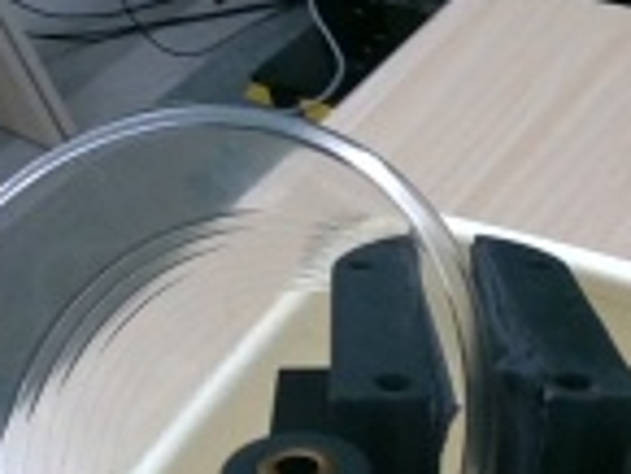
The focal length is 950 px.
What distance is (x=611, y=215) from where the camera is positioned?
1.517 ft

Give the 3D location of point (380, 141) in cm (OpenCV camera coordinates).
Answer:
(3.9, -5.5, 54.8)

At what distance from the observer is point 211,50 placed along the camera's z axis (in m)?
1.900

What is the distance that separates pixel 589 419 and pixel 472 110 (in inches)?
19.05

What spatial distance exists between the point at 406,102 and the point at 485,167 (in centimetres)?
7.9

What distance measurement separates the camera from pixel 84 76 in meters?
1.956

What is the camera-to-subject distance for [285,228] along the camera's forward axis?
0.151 m

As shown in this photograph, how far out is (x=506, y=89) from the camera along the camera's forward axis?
55.1 cm

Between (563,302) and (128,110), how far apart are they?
1.785 meters

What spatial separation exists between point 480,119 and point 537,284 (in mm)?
452

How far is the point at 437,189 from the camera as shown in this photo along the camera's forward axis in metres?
0.508

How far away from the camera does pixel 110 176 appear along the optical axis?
0.472 feet

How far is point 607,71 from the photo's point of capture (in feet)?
1.774

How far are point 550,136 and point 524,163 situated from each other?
24 mm

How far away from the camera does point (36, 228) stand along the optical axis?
0.147 metres

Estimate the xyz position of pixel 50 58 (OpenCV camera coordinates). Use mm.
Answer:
(-556, -375, 2034)

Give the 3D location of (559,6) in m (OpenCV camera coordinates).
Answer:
(0.156, -0.147, 0.598)
